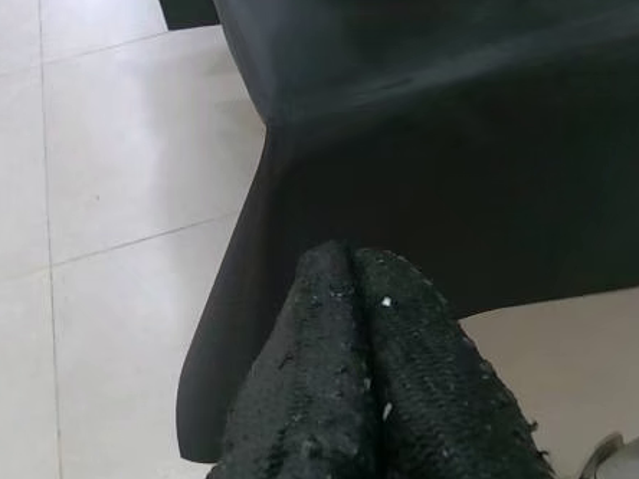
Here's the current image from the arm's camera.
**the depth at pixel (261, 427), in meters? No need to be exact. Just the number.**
0.06

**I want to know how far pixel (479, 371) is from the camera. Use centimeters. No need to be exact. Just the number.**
7

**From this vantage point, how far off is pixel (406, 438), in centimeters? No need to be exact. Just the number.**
6

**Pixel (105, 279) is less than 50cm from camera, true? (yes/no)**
no

